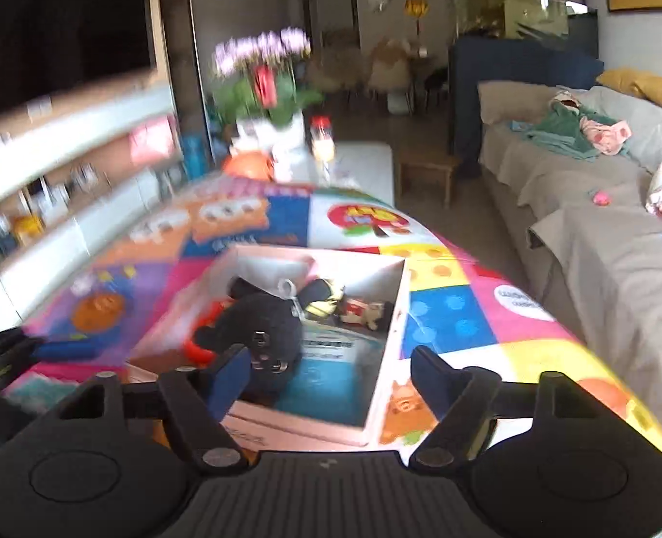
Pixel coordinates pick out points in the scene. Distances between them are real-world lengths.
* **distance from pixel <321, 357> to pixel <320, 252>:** 4.9 inches.
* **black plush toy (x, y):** <265, 330>
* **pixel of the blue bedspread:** Not in frame.
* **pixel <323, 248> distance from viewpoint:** 19.2 inches.
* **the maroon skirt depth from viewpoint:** Not visible.
